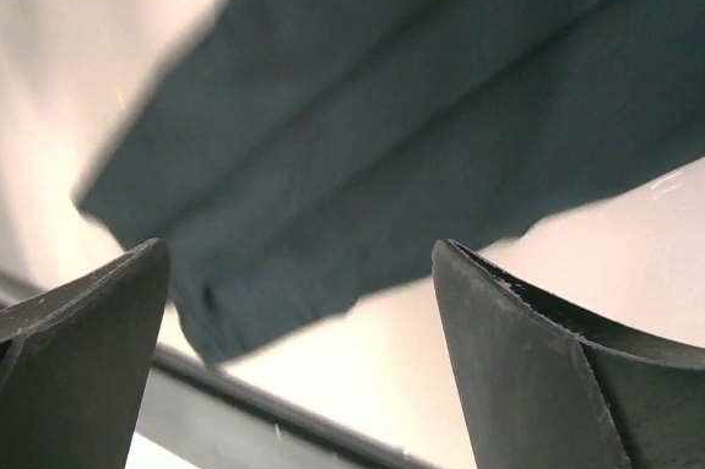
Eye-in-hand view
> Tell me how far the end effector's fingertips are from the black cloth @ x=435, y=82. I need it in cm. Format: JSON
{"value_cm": 10.9}
